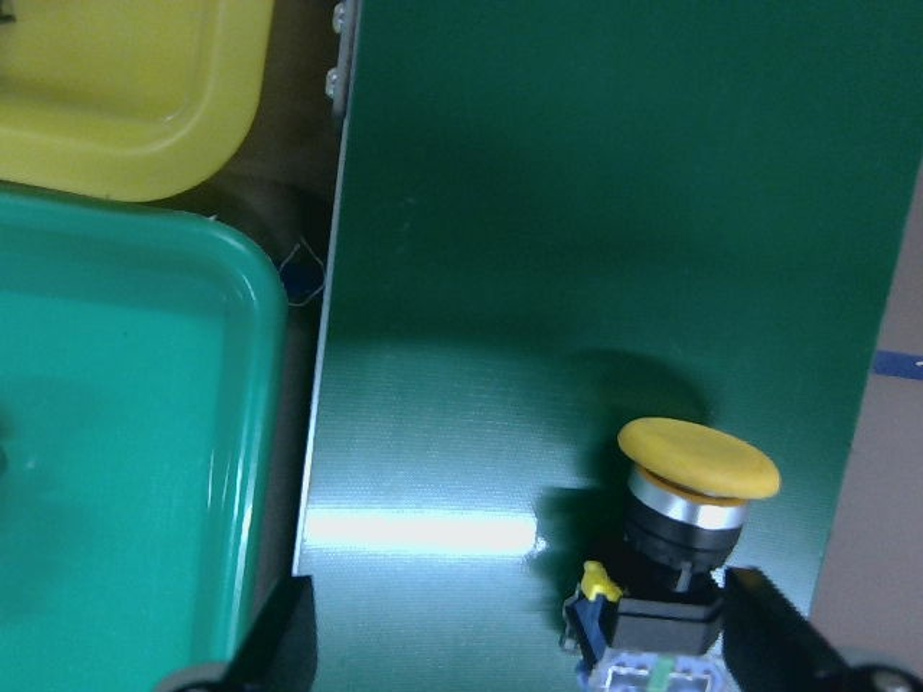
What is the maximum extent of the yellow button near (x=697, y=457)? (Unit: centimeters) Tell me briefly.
4 centimeters.

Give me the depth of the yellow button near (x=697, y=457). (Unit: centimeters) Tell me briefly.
About 16 centimeters.

